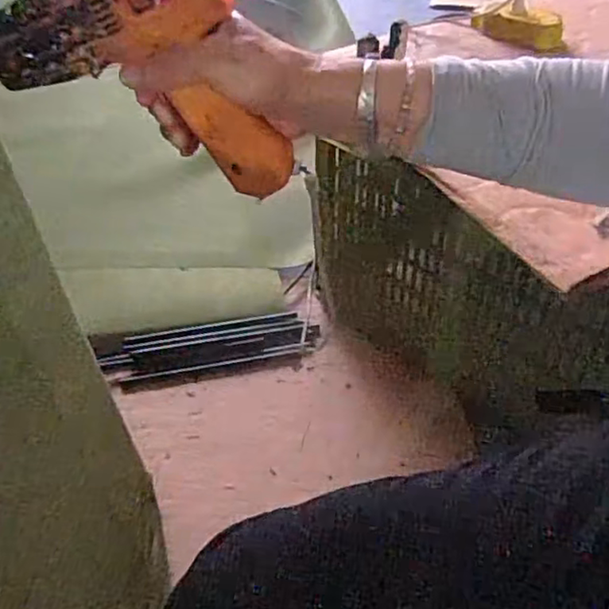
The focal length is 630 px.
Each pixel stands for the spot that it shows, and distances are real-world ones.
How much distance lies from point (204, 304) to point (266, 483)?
0.355 metres

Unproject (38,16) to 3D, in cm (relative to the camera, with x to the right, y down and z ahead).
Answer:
(-15.2, -16.5, 36.1)

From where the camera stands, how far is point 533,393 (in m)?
0.724

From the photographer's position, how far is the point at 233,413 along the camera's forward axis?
2.964ft

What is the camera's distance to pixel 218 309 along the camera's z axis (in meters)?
1.067

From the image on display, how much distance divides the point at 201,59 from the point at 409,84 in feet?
0.401

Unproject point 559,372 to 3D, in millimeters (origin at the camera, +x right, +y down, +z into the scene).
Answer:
(283, 76, 702)

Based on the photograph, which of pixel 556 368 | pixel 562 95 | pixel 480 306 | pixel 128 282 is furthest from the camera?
pixel 128 282

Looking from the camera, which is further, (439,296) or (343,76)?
(439,296)

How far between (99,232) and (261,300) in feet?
0.983

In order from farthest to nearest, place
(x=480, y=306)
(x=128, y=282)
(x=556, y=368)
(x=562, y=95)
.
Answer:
(x=128, y=282)
(x=480, y=306)
(x=556, y=368)
(x=562, y=95)

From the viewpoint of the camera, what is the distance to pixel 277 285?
41.85 inches

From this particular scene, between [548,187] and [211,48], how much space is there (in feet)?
0.736

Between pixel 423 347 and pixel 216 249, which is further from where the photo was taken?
pixel 216 249

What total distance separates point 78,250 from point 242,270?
10.85 inches

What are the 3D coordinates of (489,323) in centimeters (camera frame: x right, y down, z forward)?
(23.3, 2.4, 79.4)

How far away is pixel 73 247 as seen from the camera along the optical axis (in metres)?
1.052

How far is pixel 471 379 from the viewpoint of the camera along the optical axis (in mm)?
806

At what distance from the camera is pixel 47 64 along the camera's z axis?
380 millimetres

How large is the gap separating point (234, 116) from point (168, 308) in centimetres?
70.4

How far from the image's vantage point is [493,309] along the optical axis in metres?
0.788

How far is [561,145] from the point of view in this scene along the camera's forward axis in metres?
0.382
